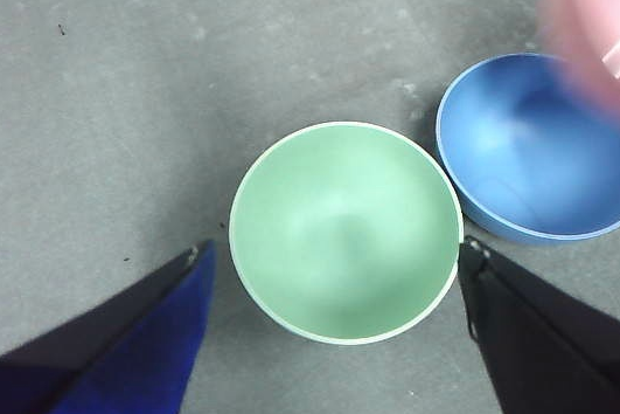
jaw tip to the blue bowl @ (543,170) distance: 13 inches
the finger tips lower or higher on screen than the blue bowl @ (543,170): lower
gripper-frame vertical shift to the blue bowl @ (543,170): down 4 inches
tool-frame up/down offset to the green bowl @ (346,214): down 5 inches
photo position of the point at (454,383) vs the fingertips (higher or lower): lower
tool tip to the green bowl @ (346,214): 11 inches
